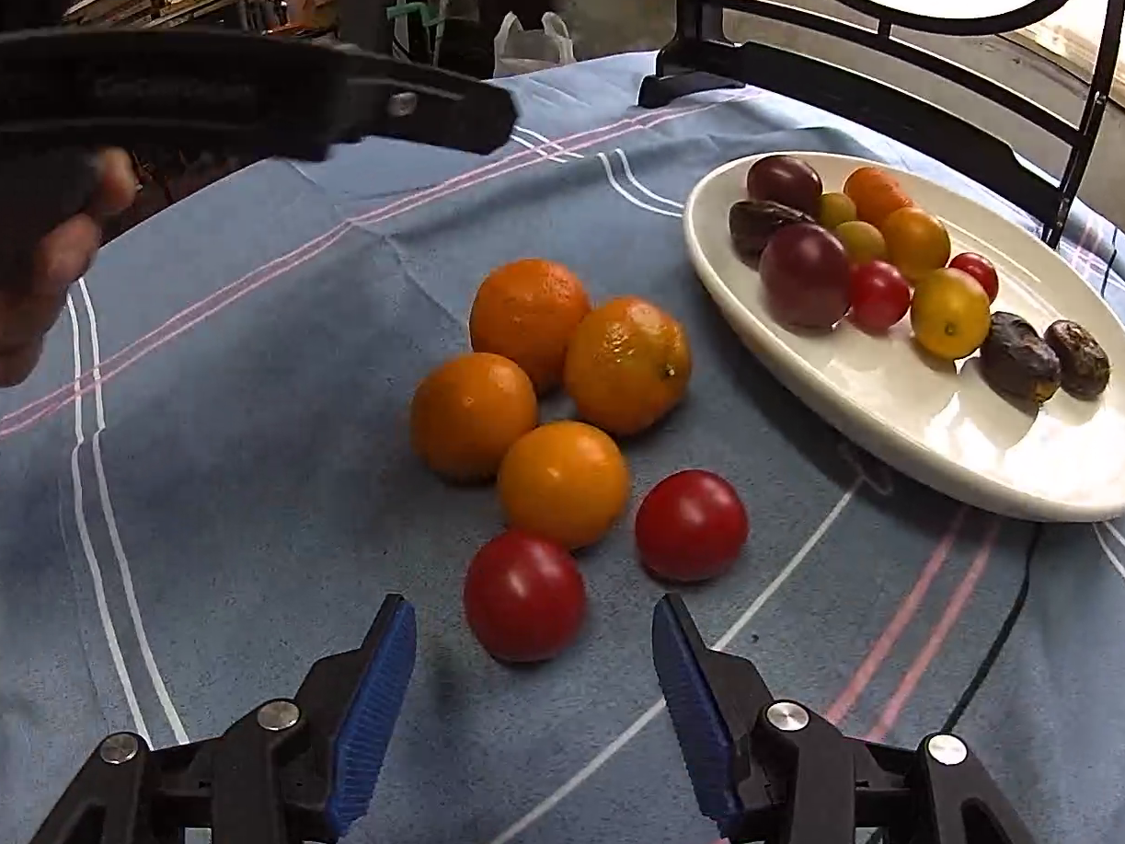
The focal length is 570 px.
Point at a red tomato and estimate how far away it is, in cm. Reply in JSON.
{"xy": [694, 516], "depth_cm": 14.3}
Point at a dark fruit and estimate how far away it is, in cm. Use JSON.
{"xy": [806, 267], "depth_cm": 18.7}
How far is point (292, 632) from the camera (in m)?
0.149
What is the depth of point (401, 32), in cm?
145.8
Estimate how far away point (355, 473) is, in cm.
18.3
